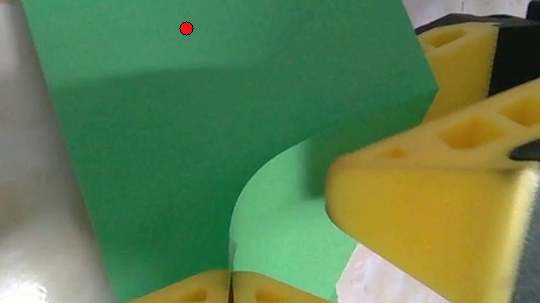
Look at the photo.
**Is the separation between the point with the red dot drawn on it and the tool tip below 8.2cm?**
Yep

